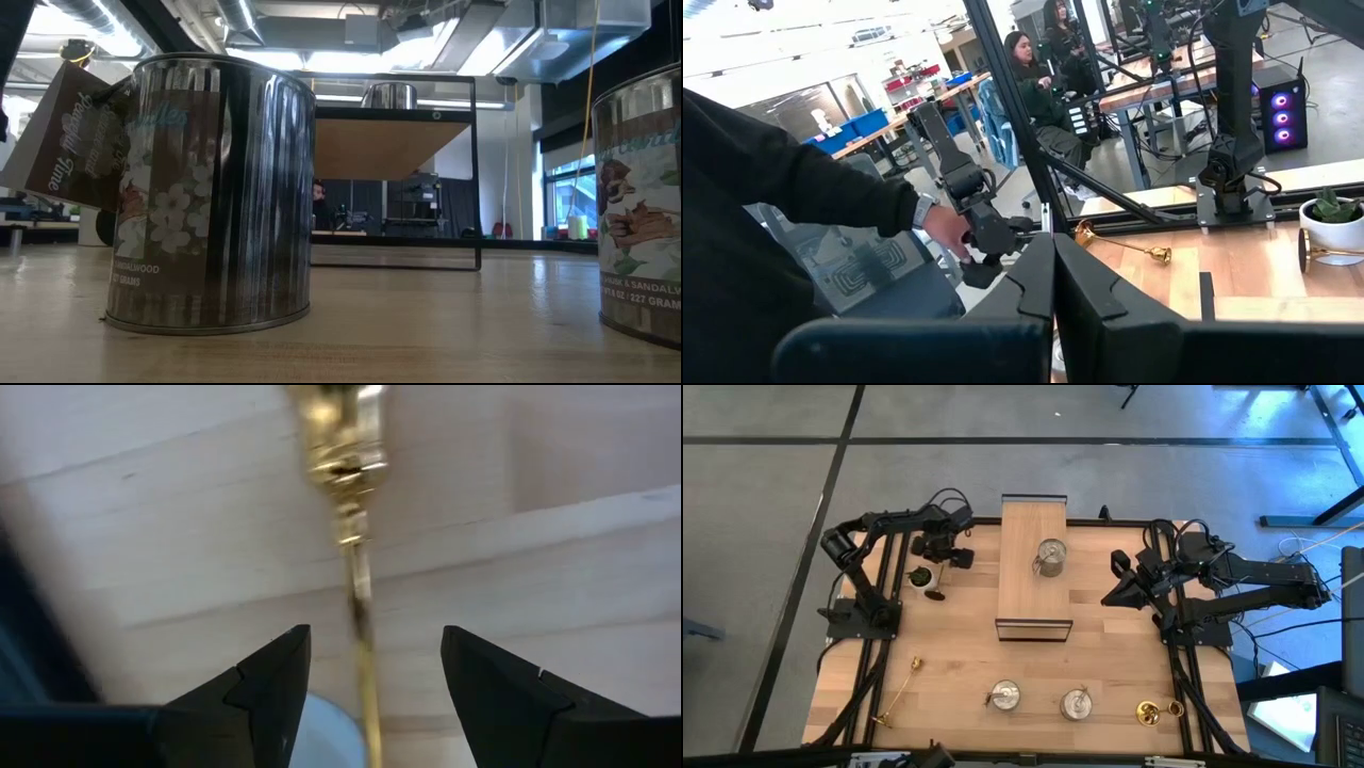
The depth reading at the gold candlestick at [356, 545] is 12 centimetres.
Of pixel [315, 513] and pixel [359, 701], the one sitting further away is pixel [359, 701].
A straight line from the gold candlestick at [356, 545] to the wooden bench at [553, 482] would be 6 centimetres long.
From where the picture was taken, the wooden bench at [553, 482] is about 10 centimetres away.
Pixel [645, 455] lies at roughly 10 centimetres from the camera.
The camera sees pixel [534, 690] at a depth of 6 centimetres.
